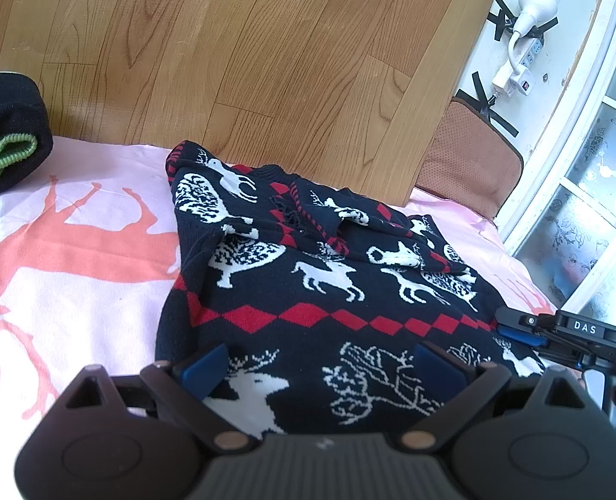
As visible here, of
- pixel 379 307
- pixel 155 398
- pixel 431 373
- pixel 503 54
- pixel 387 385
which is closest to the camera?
pixel 155 398

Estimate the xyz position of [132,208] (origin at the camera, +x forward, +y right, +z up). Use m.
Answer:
(0.207, -0.131, 0.032)

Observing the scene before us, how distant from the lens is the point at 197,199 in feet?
0.694

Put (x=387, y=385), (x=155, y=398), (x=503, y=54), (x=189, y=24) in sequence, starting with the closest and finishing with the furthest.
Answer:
(x=155, y=398)
(x=387, y=385)
(x=189, y=24)
(x=503, y=54)

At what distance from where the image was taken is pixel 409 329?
0.673 ft

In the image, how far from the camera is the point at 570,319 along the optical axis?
19.6 centimetres

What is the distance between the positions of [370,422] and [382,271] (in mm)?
151

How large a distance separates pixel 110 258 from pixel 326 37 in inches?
14.50

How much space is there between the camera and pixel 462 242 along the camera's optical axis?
1.529 feet

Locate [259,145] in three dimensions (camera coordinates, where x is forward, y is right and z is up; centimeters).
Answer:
(40.5, -6.6, 14.2)

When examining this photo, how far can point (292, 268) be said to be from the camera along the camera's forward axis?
20.7 cm

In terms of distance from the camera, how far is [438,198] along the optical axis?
55.8 centimetres

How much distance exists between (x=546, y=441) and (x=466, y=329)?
0.205 meters

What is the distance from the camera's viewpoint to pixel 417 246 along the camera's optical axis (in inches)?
11.60

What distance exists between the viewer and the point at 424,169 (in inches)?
19.93

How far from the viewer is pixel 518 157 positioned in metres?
0.560

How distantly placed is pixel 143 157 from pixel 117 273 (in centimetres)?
21.5

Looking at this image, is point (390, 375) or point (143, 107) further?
point (143, 107)

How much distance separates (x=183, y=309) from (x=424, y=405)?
13.1 cm

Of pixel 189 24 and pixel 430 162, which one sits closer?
pixel 189 24

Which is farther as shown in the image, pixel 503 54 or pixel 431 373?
pixel 503 54

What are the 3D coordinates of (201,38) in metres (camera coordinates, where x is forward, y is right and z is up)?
(0.293, -0.128, 0.252)

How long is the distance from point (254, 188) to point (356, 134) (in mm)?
231
